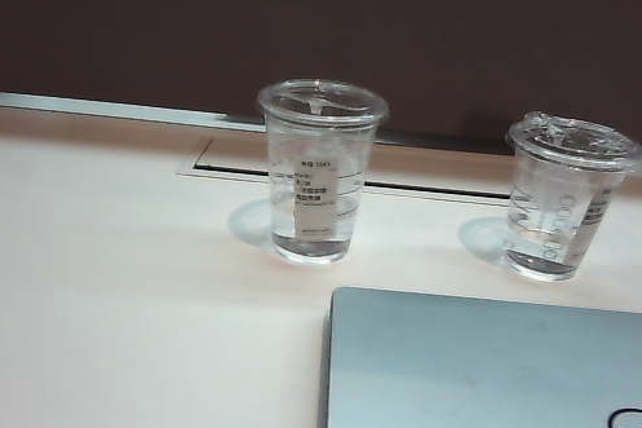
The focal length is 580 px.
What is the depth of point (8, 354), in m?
0.343
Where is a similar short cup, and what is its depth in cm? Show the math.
Position in the image: (318, 175)
Endpoints: (323, 80), (323, 261)
Span in the image = 261 − 80 = 181 px
True span ≈ 13.8 cm
Depth = focal length × true span / span in the image = 580 × 13.8 / 181 = 44.2 cm
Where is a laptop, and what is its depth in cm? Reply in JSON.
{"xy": [509, 373], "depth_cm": 33.1}
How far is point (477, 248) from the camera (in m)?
0.501
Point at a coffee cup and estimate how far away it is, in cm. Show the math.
Position in the image: (566, 201)
Endpoints: (506, 257), (592, 123)
Span in the image = √((592 − 506)² + (257 − 123)²) = 159 px
True span ≈ 12.0 cm
Depth = focal length × true span / span in the image = 580 × 12.0 / 159 = 43.8 cm
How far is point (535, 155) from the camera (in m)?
0.416
